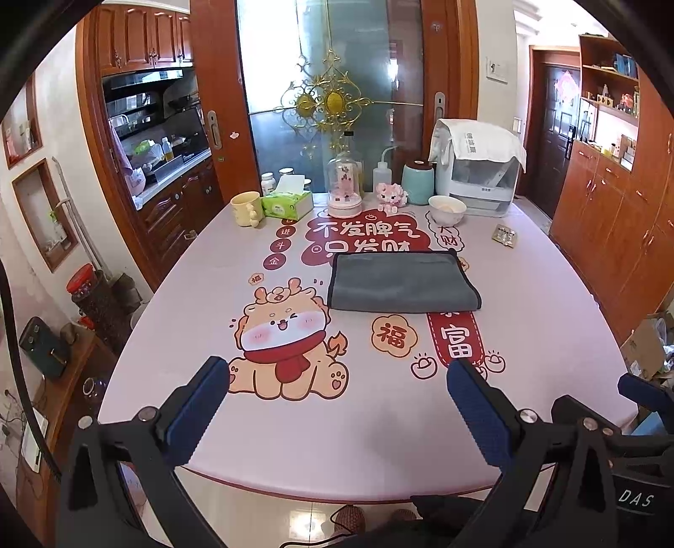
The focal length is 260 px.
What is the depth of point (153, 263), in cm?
126.1
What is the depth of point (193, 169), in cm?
165.1
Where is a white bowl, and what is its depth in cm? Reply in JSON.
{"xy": [447, 210], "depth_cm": 68.6}
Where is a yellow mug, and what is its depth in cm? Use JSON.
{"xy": [247, 204], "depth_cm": 69.1}
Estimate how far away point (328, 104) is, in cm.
71.3
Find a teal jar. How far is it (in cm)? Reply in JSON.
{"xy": [417, 174], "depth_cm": 72.7}
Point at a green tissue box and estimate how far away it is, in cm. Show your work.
Location: (282, 206)
Edges: (287, 193), (288, 219)
Apparent size = √((288 − 287)² + (219 − 193)²) = 26 px
Physical size ≈ 7.8 cm
Depth = focal length × physical size ÷ apparent size = 260 × 7.8 ÷ 26 = 78.0 cm
